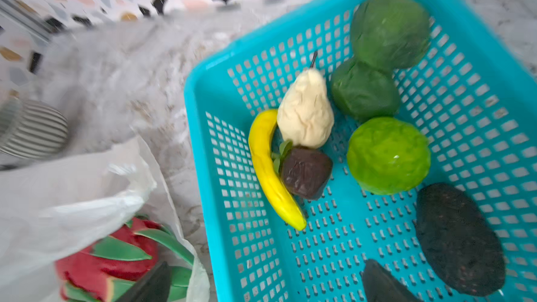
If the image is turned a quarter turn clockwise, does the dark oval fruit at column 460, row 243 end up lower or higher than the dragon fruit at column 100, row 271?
lower
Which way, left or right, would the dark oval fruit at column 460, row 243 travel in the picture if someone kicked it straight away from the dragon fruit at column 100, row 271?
right
